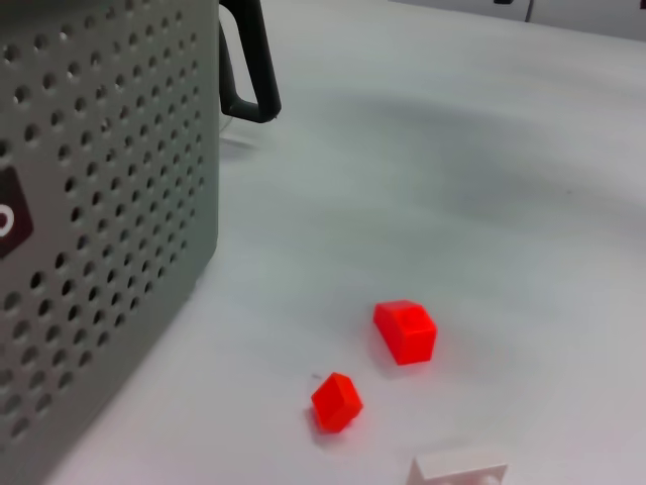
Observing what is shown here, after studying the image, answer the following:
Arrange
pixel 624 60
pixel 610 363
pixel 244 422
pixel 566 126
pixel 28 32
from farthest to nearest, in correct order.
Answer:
pixel 624 60 > pixel 566 126 > pixel 610 363 > pixel 244 422 > pixel 28 32

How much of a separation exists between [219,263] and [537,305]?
0.162 meters

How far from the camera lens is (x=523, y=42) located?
26.53 inches

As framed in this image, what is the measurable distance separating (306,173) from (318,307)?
0.445 feet

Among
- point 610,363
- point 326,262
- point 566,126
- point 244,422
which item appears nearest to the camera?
point 244,422

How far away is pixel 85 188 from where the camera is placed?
18.5 cm

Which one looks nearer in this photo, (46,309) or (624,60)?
(46,309)

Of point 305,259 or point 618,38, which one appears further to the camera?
point 618,38

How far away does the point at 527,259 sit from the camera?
13.35 inches

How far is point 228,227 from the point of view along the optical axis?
0.348 meters

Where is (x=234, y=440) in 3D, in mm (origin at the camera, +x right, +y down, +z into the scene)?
(-31, 72, 232)

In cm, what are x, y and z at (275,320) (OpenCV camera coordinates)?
(-1.9, 3.4, 28.7)

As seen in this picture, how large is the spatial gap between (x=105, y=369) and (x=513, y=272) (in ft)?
0.695

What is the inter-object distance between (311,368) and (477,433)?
7.2 centimetres

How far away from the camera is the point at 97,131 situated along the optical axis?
7.29 inches

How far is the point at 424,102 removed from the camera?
0.519 metres

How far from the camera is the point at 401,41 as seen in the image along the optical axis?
0.656m

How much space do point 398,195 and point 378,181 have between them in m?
0.020

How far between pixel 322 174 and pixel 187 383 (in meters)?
0.194

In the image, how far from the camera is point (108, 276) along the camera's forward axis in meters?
0.214

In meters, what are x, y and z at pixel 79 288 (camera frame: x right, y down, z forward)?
(-0.074, 0.013, 0.194)

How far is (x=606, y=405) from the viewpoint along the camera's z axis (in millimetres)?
256

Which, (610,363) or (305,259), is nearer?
(610,363)
